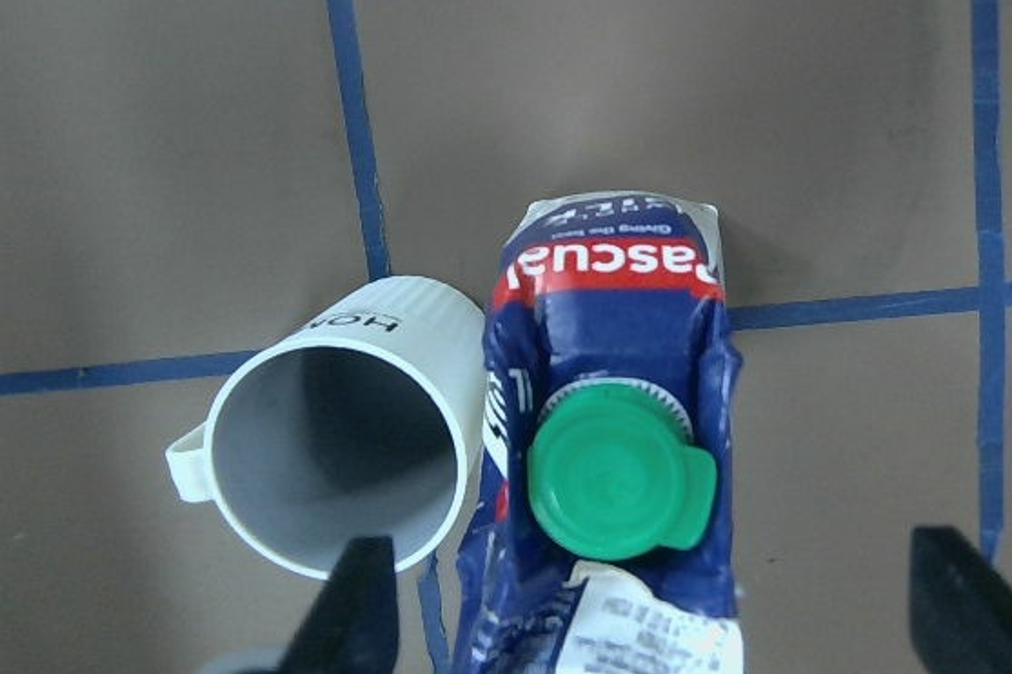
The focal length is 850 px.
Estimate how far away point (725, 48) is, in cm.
32.1
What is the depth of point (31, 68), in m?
0.341
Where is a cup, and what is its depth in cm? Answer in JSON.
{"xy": [340, 435], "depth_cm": 34.1}
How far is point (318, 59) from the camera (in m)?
0.332
